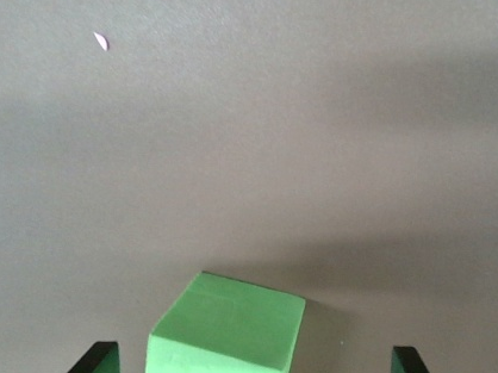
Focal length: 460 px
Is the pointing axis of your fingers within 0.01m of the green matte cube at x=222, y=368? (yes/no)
No.
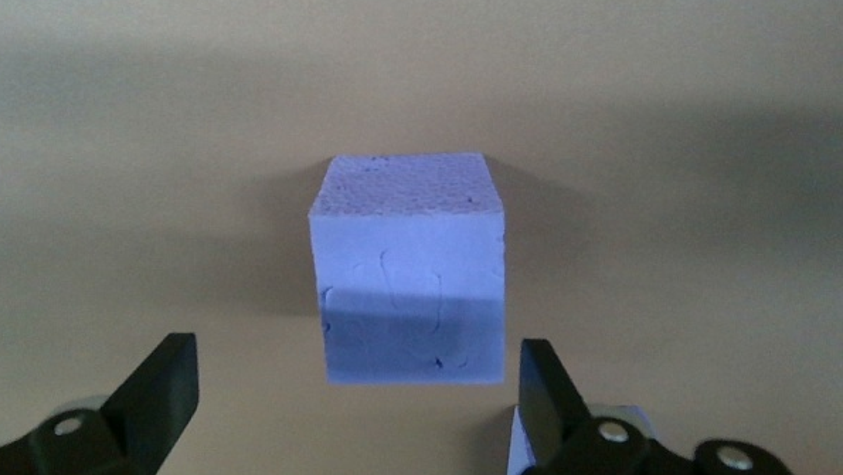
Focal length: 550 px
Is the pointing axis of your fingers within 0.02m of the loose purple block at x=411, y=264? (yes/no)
No.
